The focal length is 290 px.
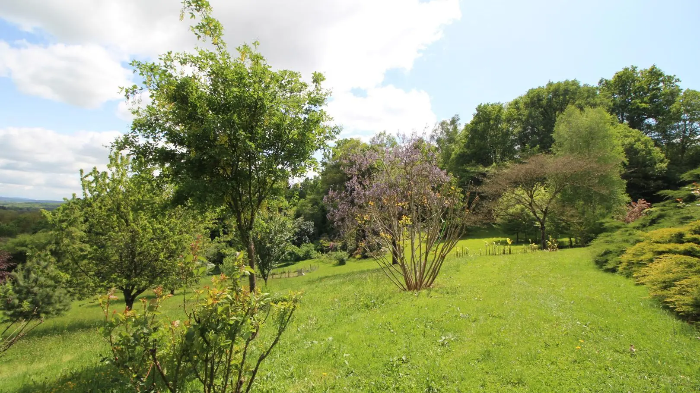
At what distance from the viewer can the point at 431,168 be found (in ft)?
55.2

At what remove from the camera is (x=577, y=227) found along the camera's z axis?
18016 mm

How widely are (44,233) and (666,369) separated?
123 ft

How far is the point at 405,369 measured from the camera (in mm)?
4539

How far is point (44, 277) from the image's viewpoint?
11.8 metres

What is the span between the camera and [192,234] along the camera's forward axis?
13.5m

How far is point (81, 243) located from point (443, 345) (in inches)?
552

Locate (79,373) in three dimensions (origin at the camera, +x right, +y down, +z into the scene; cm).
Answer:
(-479, 314, 517)

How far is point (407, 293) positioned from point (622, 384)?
17.7 ft

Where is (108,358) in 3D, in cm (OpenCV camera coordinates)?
(-180, 121, 218)

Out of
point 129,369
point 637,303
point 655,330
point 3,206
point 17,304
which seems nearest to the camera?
point 129,369

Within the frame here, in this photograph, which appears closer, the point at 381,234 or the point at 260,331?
the point at 260,331

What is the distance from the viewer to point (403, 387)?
4086 millimetres

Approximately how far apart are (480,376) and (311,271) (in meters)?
26.7

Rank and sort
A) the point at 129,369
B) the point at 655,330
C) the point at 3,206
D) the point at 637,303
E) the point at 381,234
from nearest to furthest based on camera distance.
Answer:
the point at 129,369, the point at 655,330, the point at 637,303, the point at 381,234, the point at 3,206

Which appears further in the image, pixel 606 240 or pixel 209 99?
pixel 606 240

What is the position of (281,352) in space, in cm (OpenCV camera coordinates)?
(-132, 302, 565)

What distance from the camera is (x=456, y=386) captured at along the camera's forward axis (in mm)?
3990

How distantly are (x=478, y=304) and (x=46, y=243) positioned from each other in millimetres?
30800

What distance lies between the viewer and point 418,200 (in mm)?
10477

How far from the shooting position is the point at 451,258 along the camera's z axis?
57.0 feet

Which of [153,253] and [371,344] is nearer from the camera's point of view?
[371,344]

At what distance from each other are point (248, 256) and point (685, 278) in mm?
9403
